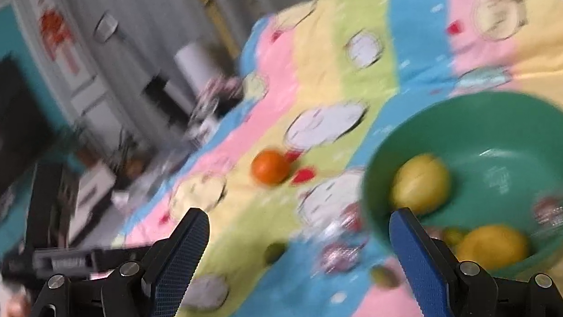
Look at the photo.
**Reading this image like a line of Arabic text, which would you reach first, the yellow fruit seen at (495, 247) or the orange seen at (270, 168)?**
the yellow fruit

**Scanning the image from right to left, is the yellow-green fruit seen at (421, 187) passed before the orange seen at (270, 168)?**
yes

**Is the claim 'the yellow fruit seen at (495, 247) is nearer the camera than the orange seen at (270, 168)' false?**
no

